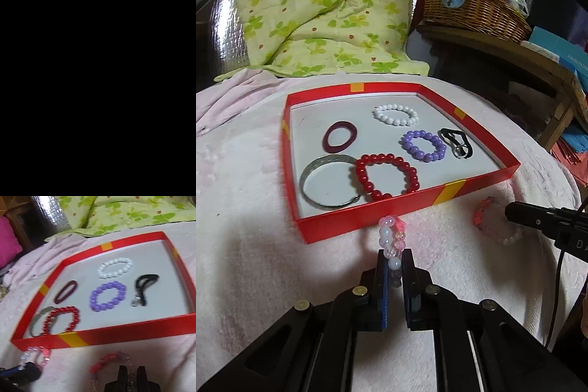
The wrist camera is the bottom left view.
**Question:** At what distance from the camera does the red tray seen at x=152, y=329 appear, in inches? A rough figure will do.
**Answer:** 5

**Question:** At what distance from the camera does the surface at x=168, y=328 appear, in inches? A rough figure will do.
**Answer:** 5

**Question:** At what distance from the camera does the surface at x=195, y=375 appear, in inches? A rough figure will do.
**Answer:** 4

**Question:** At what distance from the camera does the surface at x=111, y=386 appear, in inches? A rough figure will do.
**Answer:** 3

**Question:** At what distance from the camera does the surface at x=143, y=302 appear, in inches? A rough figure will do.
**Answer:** 7

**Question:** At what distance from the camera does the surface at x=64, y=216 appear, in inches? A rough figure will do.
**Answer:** 38

